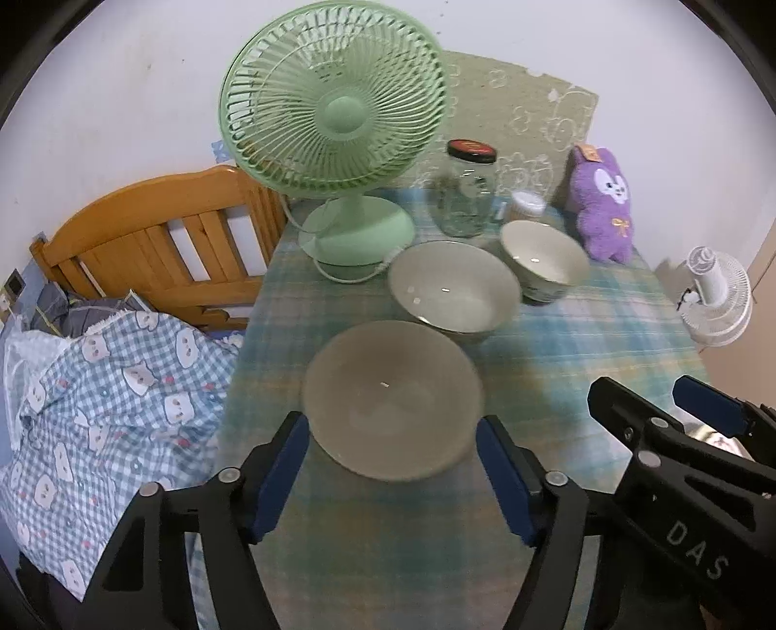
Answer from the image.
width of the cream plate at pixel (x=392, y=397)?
I'd put it at 126 mm.

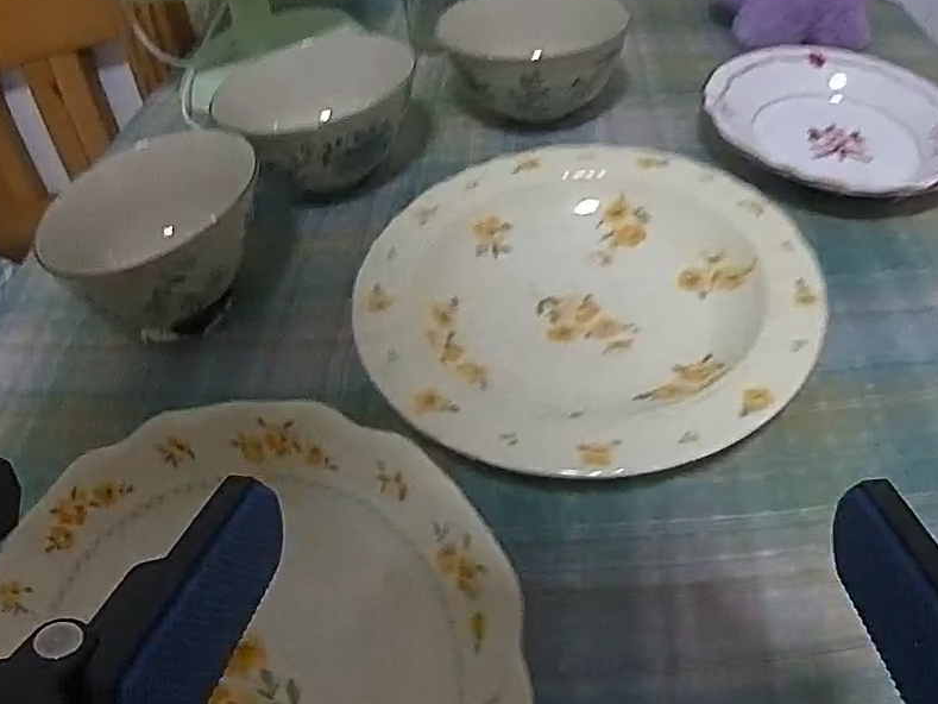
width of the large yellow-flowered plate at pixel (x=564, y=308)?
I'd put it at 205 mm.

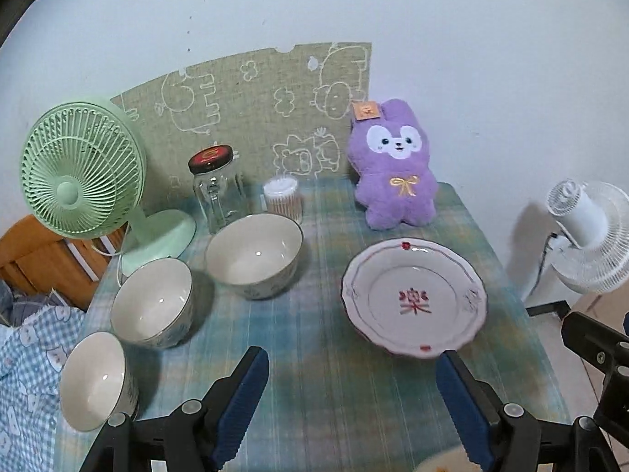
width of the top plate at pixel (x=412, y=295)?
I'd put it at 176 mm.

